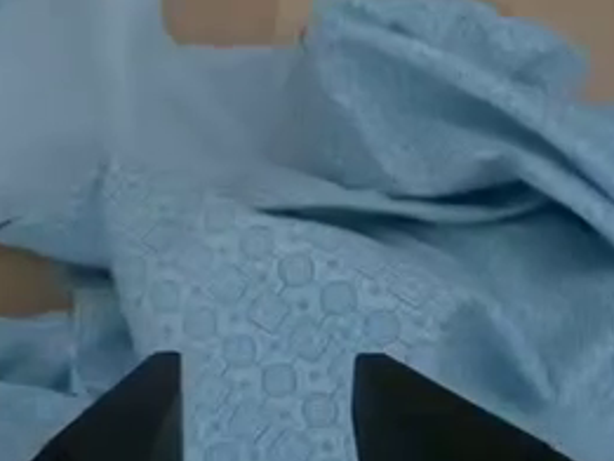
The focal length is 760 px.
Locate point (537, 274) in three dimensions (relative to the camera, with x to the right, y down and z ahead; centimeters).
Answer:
(6.0, 1.2, 21.3)

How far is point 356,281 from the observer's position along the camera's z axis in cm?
18.3

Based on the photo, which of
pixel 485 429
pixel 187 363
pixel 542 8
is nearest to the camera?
pixel 485 429

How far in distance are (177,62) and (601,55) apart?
151mm

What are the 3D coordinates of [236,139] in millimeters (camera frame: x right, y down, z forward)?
(-24, -30, 251)

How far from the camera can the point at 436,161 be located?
20.7 cm

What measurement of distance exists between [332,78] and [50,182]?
0.086 meters

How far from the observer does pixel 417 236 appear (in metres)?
0.213

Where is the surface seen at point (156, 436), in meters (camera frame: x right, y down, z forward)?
(-0.016, 0.021, 0.077)

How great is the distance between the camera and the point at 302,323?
0.179 meters

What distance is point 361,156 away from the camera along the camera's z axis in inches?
8.28

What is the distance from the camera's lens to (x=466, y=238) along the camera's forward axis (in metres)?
0.214

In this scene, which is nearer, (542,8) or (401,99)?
(401,99)

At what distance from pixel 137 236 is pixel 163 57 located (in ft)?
0.291

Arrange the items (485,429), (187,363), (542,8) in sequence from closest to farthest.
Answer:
1. (485,429)
2. (187,363)
3. (542,8)

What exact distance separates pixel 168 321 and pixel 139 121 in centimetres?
8.3

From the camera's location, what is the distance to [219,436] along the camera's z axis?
16.9 centimetres

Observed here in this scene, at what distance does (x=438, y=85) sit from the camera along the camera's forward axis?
0.205 m

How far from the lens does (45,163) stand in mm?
218

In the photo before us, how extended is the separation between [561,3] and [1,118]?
0.653 ft

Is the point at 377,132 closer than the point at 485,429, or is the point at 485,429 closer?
the point at 485,429

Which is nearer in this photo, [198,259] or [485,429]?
[485,429]

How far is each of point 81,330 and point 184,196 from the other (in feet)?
0.165
